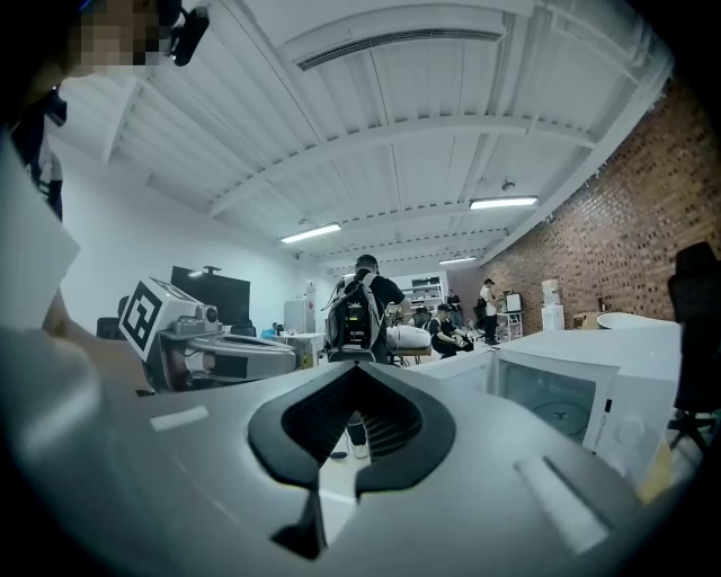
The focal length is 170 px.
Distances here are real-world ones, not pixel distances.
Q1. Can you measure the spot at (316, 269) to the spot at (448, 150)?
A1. 4.19 m

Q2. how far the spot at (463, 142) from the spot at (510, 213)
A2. 2.55 m

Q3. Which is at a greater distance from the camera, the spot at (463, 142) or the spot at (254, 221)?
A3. the spot at (254, 221)

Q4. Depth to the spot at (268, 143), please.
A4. 1.47 m

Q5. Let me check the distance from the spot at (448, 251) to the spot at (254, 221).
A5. 4.85 m

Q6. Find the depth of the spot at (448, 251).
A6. 4.46 m

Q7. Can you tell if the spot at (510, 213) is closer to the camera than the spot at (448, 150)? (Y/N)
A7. N

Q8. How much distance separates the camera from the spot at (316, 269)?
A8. 4.86 m

